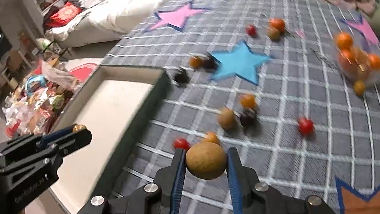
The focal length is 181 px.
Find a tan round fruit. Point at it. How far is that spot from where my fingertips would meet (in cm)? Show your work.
Where the fingertips would meet: at (206, 158), depth ≈ 12.9 cm
Tan round fruit: at (206, 161), depth ≈ 10.6 cm
Ahead = object depth - fingertip depth = 10.6 - 12.9 = -2.3 cm
Right of the fingertips ≈ 0.0 cm
Down from the fingertips ≈ -0.5 cm
Total distance = √(ahead² + right² + down²) = √((-2.3)² + 0.0² + (-0.5)²) = 2.4 cm
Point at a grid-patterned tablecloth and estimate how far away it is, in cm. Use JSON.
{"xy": [312, 163], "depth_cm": 18.8}
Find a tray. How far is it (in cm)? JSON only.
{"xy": [113, 111], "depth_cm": 31.2}
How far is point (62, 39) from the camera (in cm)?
174.7
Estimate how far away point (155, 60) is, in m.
0.387
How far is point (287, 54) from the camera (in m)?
0.312
